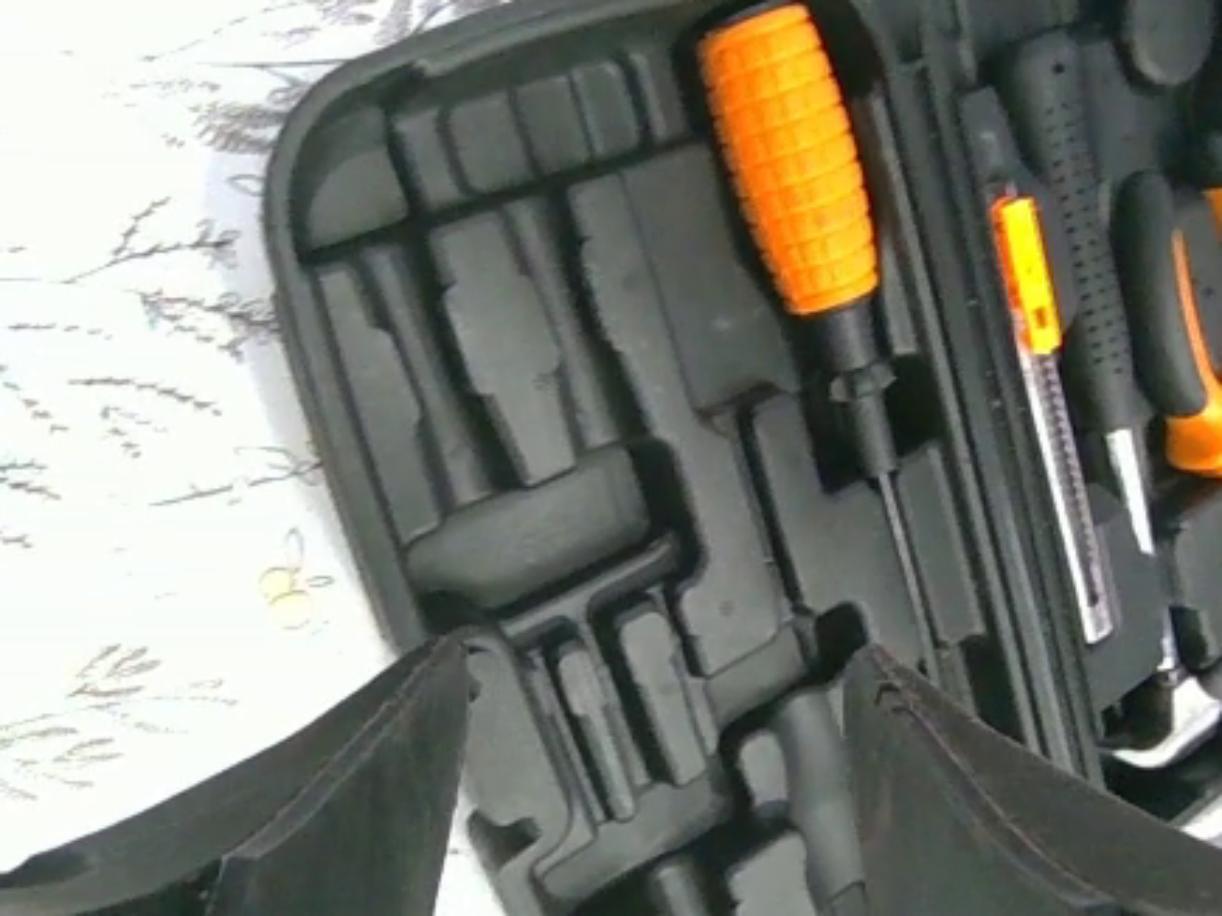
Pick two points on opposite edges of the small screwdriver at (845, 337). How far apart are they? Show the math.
Real size ≈ 14.1 cm
Opposite edges: (748, 12), (926, 604)
Size in the image = √((926 − 748)² + (604 − 12)²) = 618 px
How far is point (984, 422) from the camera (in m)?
0.266
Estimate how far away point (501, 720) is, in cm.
20.7
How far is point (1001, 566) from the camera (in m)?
0.273
